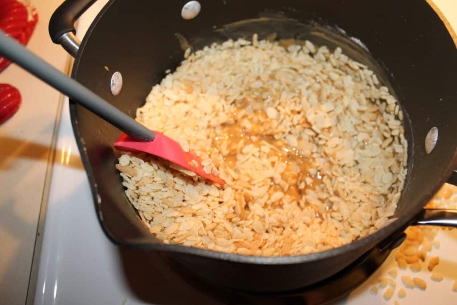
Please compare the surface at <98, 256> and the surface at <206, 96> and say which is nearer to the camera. surface at <98, 256>
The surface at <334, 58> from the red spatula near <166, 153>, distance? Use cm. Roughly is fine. 19
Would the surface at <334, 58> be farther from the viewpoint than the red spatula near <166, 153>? Yes.
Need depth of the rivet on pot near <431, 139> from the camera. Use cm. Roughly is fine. 39
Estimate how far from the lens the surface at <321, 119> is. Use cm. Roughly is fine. 46
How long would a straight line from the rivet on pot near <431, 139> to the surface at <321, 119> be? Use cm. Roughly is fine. 9
